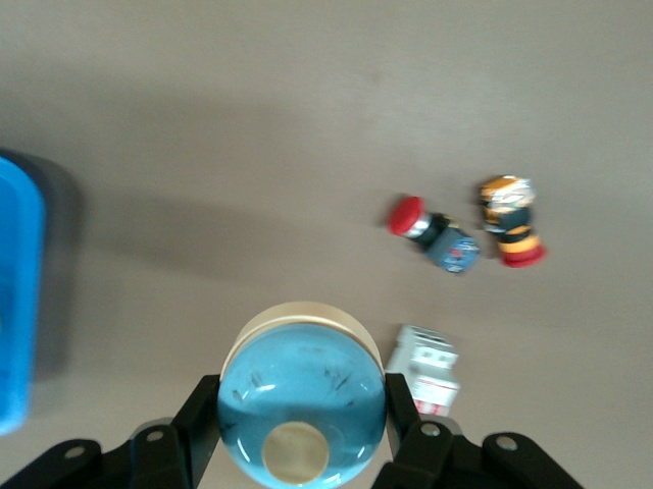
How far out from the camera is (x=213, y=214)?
1.120 ft

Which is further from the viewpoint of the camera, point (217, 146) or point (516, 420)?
point (516, 420)

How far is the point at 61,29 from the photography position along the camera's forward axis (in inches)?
11.28

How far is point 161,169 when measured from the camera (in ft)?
1.07

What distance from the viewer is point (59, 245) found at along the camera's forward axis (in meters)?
0.34

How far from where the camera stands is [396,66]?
31.4 centimetres

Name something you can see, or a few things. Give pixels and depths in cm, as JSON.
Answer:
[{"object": "red push button", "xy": [433, 233], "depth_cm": 33.3}, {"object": "orange-and-red button", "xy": [510, 233], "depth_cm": 34.3}, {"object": "white breaker", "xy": [427, 368], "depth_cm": 35.4}]

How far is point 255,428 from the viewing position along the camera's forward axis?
12.1 cm

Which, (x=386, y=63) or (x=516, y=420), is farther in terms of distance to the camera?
(x=516, y=420)

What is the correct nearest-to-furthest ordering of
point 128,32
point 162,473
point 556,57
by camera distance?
point 162,473 → point 128,32 → point 556,57

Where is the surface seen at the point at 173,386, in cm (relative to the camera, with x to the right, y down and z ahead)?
(-15.6, 14.2, 39.6)

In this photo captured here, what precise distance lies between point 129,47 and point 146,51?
1.3cm

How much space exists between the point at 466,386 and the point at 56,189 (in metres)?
0.44

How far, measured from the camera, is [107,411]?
400 millimetres

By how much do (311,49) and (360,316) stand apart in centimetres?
24.1

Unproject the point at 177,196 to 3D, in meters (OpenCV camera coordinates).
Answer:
(-0.129, -0.042, 0.334)

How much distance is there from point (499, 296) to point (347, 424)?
31.8 cm

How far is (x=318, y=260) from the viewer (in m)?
0.36
